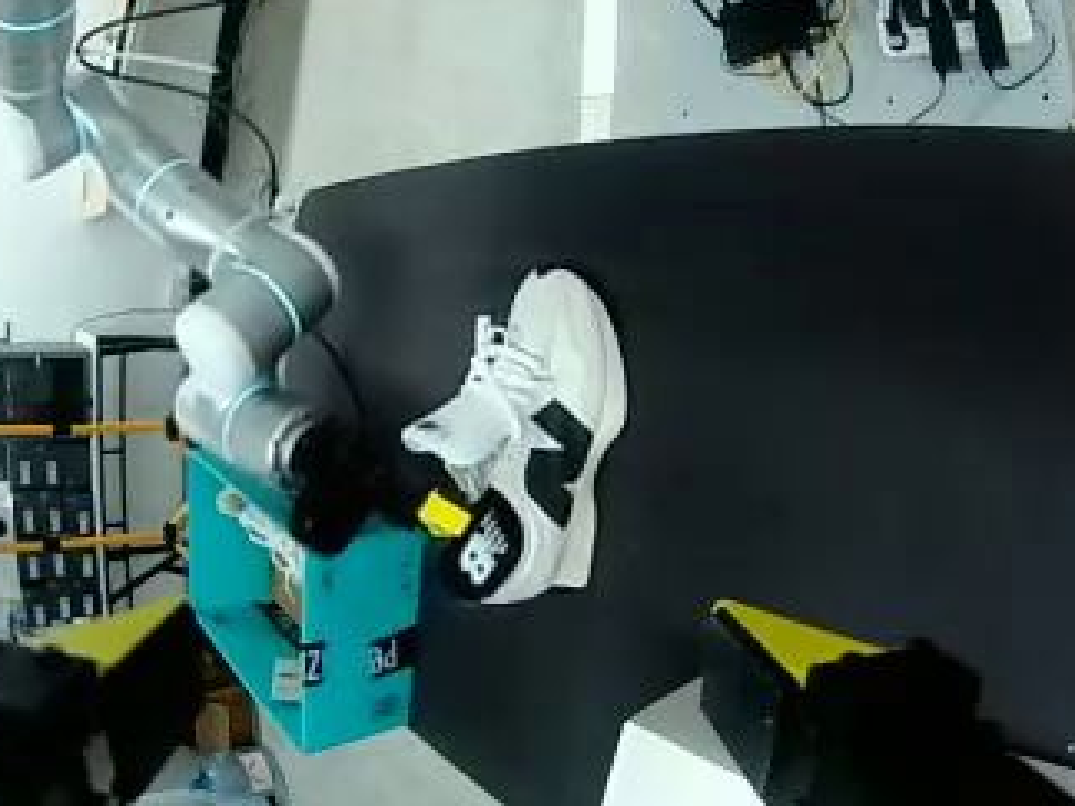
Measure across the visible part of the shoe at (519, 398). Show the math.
True span ≈ 28.4 cm
Edge pixels: (474, 599), (549, 269)
Span in the image = √((549 - 474)² + (599 - 269)²) = 338 px
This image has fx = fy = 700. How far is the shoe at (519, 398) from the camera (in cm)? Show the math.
Distance from the camera = focal length · true span / span in the image = 700 · 28.4 / 338 = 58.8 cm
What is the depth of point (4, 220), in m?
2.826
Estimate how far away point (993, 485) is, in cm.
33.3
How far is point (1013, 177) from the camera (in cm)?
31.7
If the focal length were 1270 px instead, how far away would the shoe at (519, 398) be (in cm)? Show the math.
Distance from the camera = focal length · true span / span in the image = 1270 · 28.4 / 338 = 106.7 cm
